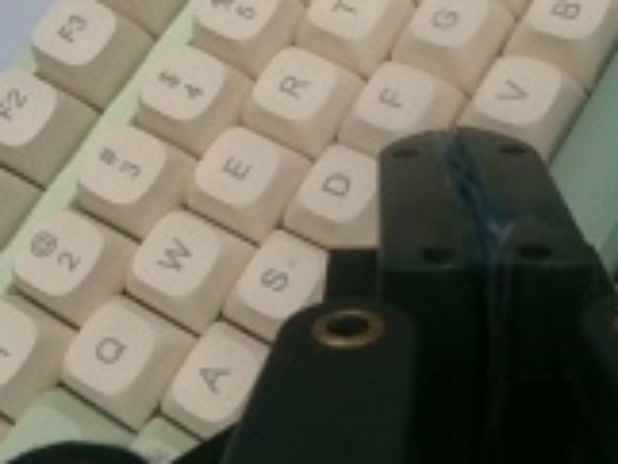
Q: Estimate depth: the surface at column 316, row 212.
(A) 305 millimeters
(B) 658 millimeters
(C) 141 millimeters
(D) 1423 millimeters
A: C
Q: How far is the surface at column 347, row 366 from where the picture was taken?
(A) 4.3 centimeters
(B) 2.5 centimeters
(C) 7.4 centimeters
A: C
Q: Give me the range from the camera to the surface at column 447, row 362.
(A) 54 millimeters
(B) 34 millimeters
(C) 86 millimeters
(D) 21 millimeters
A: C
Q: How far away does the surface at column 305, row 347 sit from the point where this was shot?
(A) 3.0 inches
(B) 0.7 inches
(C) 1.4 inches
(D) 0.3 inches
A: A
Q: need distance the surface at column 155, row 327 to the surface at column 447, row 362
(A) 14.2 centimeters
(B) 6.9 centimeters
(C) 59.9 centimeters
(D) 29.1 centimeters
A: B
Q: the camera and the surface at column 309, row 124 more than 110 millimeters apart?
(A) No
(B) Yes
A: B
